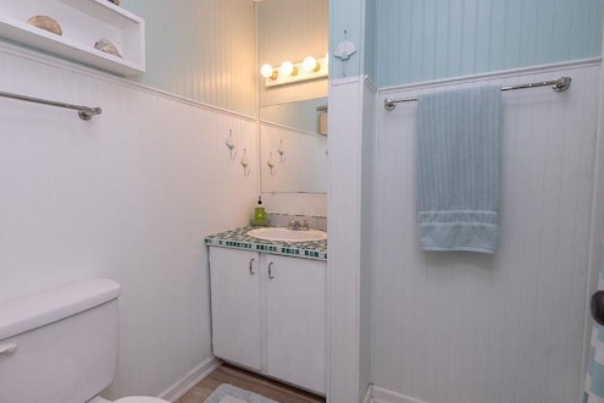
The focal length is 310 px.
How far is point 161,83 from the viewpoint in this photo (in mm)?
1580

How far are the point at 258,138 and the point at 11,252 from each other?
1.63 metres

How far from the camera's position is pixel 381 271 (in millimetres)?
1715

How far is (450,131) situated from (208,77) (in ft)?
4.52

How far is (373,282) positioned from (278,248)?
21.6 inches

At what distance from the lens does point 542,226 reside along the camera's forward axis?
1.45 m

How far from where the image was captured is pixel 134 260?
1469 millimetres

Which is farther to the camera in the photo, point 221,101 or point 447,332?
point 221,101

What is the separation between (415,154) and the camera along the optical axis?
160 cm

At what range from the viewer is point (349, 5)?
1437mm

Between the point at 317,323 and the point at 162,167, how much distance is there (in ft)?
3.77

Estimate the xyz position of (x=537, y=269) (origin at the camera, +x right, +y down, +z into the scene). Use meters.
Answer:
(1.02, 0.30, 1.46)

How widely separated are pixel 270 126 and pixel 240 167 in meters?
0.39

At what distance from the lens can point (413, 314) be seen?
5.48 ft

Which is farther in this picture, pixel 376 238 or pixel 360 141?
pixel 376 238

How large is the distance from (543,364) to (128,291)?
1919mm

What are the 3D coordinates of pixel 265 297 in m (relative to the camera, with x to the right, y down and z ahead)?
(-0.22, 0.55, 1.77)

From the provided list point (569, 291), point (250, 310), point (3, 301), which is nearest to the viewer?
point (3, 301)

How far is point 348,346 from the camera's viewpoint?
1.53 metres

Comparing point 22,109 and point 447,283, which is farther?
point 447,283

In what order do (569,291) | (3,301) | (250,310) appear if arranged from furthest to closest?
(250,310), (569,291), (3,301)

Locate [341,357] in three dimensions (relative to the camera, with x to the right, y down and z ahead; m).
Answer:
(0.19, 0.77, 1.56)

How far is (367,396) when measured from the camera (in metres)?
1.71
